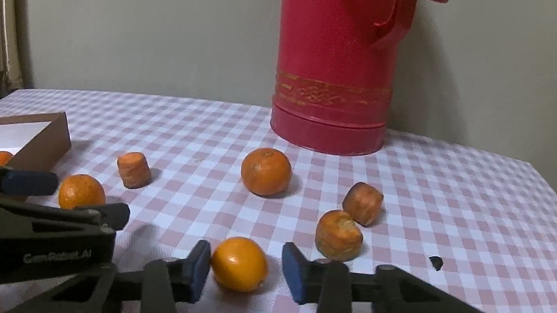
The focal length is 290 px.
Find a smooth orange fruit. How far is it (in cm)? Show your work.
Pixel: (239, 262)
Edges: (219, 245), (259, 285)
Size in pixels = sqrt((259 - 219)^2 + (285 - 245)^2) = 57 px
True size: about 3.1 cm
Distance from the camera = focal length * true size / size in pixels = 290 * 3.1 / 57 = 15.8 cm
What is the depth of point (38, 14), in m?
0.516
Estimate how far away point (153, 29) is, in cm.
46.9
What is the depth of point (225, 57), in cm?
45.9
